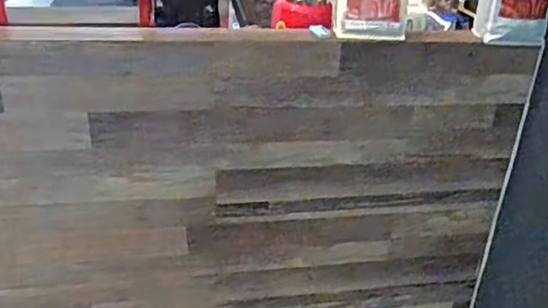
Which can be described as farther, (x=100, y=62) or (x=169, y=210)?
(x=169, y=210)

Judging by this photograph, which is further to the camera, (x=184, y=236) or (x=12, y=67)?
(x=184, y=236)

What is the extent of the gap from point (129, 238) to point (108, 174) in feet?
0.600

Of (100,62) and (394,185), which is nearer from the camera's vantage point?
(100,62)

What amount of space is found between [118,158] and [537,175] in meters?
0.986

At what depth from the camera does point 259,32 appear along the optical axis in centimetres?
132.2

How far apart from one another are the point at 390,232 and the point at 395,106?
35.6 centimetres

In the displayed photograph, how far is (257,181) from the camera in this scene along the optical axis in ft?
4.839

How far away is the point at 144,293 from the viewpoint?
1560mm

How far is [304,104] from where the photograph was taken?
4.624 ft

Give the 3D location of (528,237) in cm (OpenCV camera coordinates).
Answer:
(64.4, 21.2, 148.4)

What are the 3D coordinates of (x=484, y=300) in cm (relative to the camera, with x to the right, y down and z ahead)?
(60.5, 42.0, 169.5)

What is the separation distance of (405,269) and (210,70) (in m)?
0.803

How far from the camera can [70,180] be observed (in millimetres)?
1375

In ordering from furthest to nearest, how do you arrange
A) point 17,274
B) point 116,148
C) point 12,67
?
1. point 17,274
2. point 116,148
3. point 12,67

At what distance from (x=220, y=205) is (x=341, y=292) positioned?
45.9 cm

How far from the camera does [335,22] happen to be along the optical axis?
1305 millimetres

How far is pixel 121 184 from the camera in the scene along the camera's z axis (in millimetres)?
1394

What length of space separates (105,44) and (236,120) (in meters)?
0.325

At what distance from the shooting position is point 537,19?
50.32 inches

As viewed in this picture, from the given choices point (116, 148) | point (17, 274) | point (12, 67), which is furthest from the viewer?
point (17, 274)

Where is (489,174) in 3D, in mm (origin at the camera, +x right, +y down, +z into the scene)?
(556, 54, 1526)

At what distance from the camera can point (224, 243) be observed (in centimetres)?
150.9
